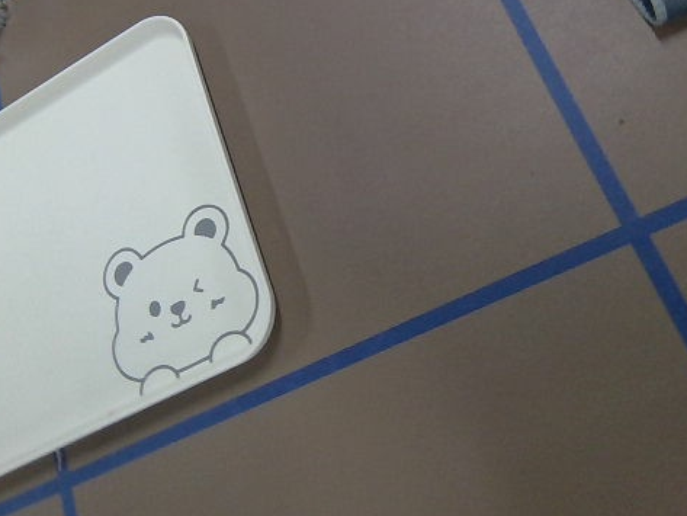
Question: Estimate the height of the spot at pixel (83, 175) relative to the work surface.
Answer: 0 mm

